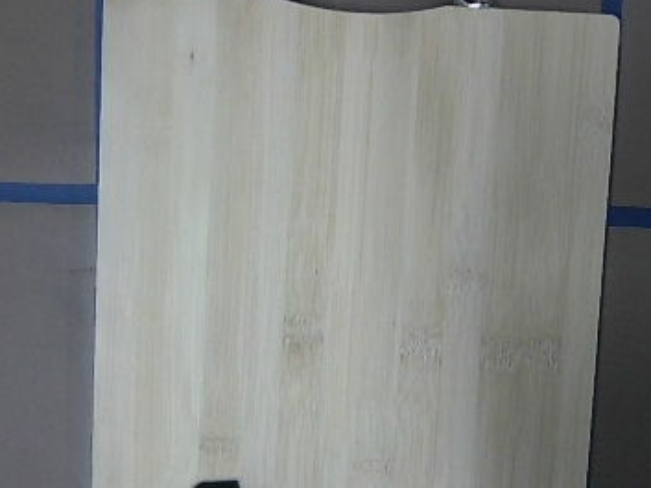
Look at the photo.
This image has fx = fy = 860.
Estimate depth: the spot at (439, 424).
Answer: Roughly 16.4 in
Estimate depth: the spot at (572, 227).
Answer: Roughly 15.5 in
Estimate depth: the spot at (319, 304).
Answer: Roughly 16.4 in
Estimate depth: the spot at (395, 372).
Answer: Roughly 16.4 in
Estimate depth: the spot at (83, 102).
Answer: Roughly 16.9 in
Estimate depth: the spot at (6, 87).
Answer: Roughly 17.1 in
